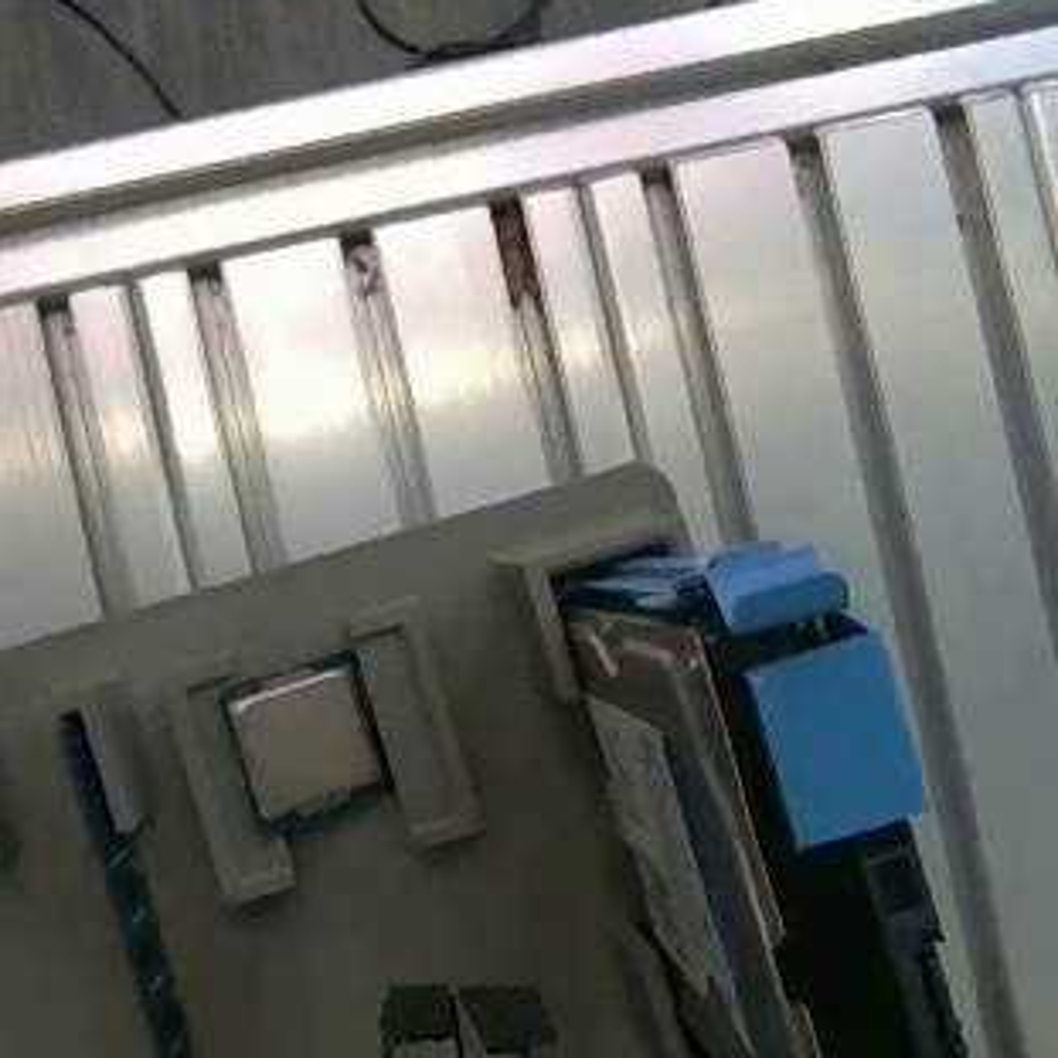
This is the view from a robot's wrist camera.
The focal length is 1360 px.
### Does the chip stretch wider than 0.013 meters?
Yes

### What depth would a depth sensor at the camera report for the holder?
Approx. 0.335 meters

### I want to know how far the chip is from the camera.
Approx. 0.328 meters

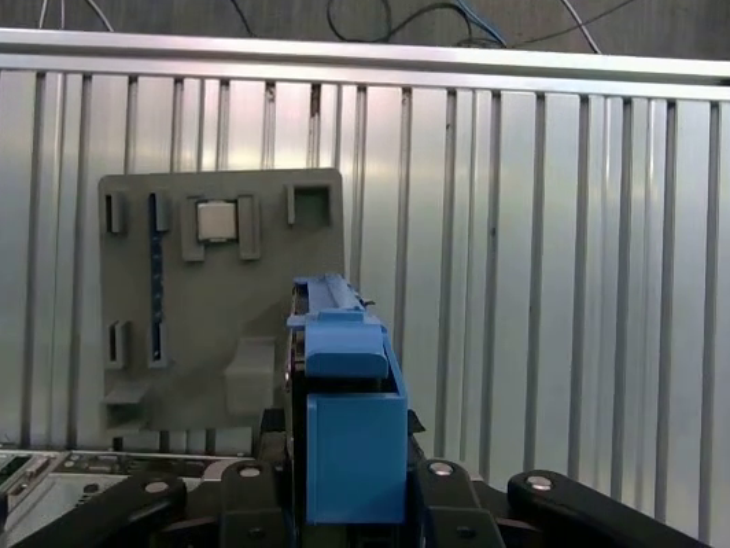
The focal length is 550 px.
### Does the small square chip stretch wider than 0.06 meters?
No

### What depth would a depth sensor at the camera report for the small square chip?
Approx. 0.454 meters

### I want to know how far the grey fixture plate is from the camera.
Approx. 0.462 meters

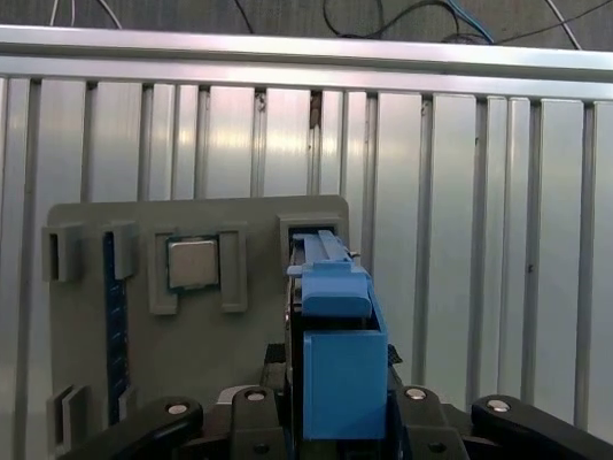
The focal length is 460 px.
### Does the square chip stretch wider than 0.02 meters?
Yes

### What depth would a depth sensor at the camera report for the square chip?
Approx. 0.302 meters

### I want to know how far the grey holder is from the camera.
Approx. 0.307 meters

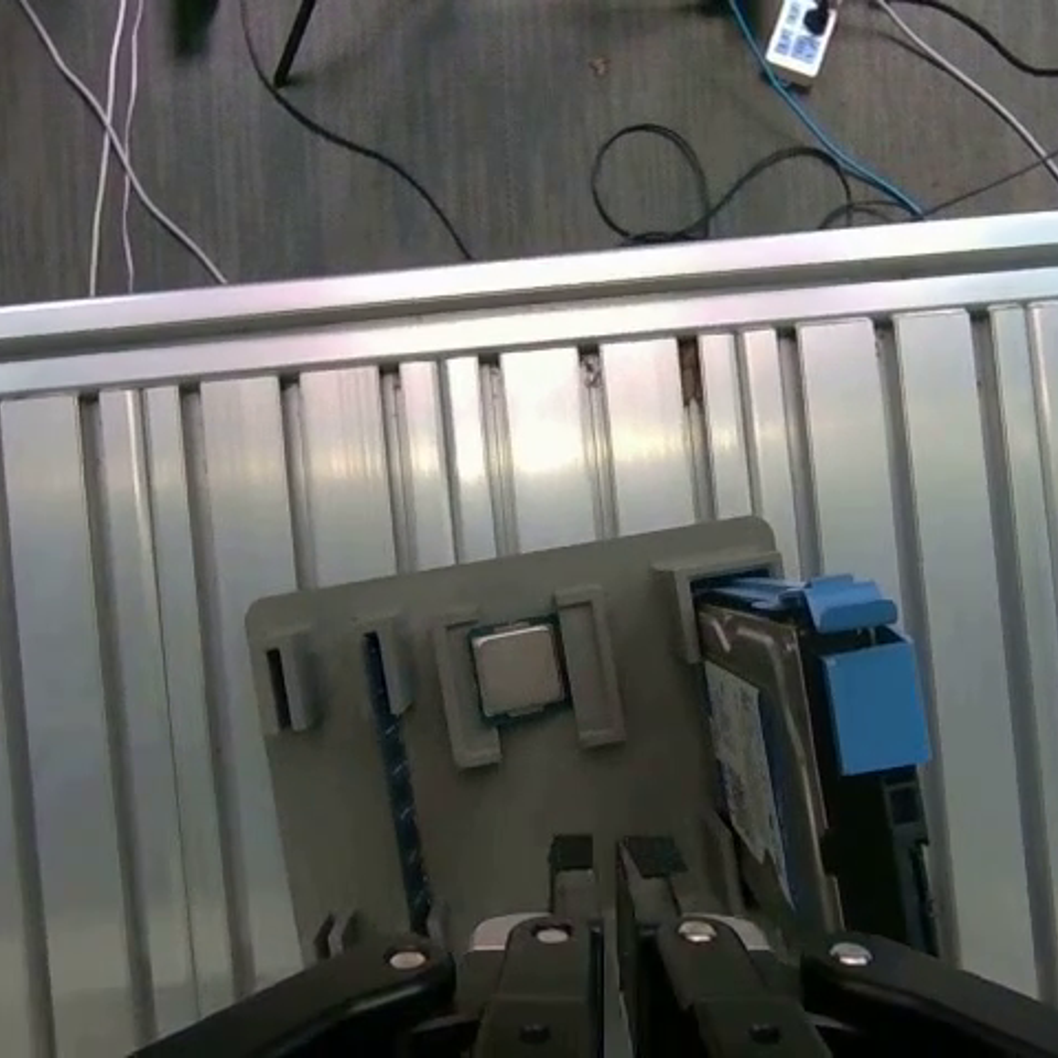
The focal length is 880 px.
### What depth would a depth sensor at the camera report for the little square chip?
Approx. 0.328 meters

